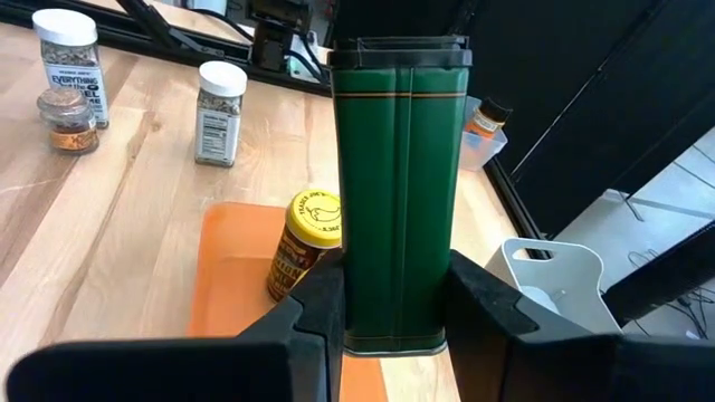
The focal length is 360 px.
### Give me the depth of the dark green rectangular tin at (402, 179).
8.5 centimetres

### If I drew a straight line from the dark green rectangular tin at (402, 179) to the spot at (630, 252), how long would it be?
273.3 centimetres

### For this image, determine the depth of the spot at (279, 199).
40.9 centimetres

### Depth reading at the spot at (388, 153)?
8.3 centimetres

### Depth reading at the spot at (630, 252)?
222.8 centimetres

### Verify: the spot at (25, 206) has smaller depth from the camera than the spot at (456, 255).
no

### Give me the depth of the spot at (62, 191).
32.8 centimetres

### From where this photo was taken, how far away is the spot at (540, 217)?
186.2 centimetres

